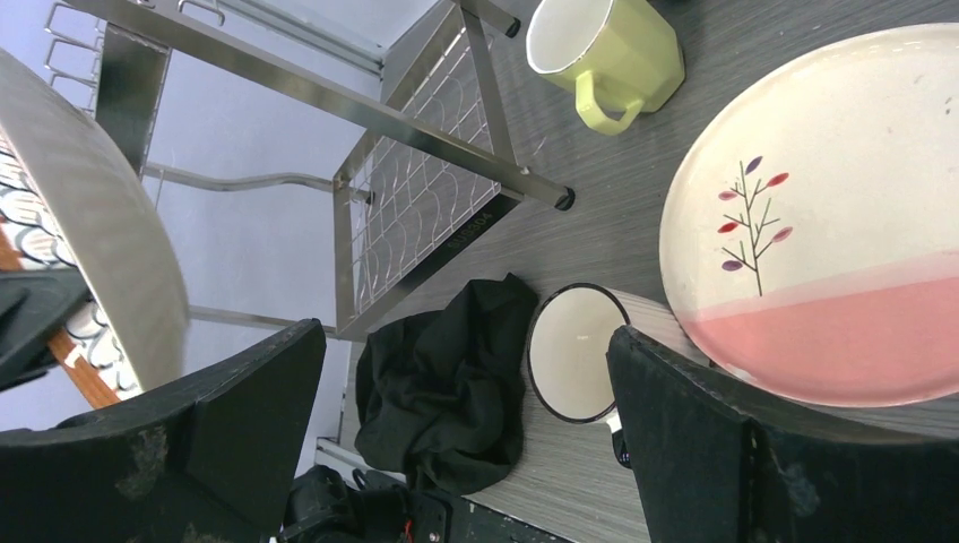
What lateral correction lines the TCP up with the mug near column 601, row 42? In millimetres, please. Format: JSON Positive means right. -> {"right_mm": 89}
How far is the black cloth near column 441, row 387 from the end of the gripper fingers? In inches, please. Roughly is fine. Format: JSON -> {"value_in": 14}
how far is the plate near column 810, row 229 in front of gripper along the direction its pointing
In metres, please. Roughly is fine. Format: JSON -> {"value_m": 0.12}
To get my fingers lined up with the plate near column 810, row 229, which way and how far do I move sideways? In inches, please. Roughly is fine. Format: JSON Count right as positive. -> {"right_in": 8}
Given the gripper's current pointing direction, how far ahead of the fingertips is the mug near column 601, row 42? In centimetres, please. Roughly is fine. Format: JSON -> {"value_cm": 25}
